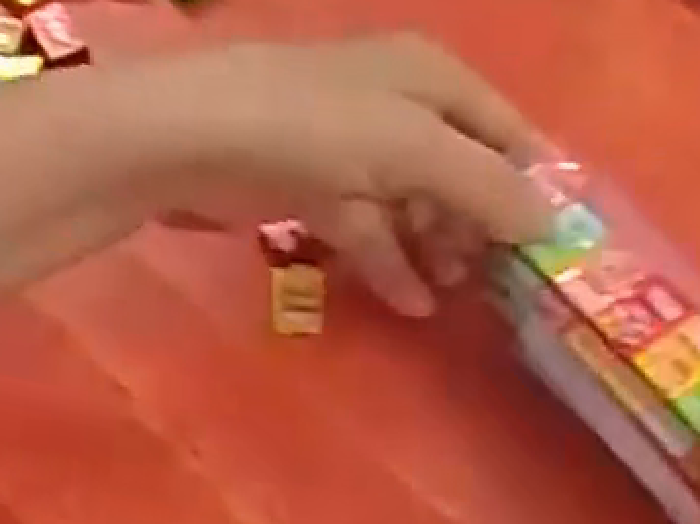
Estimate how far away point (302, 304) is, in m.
0.412
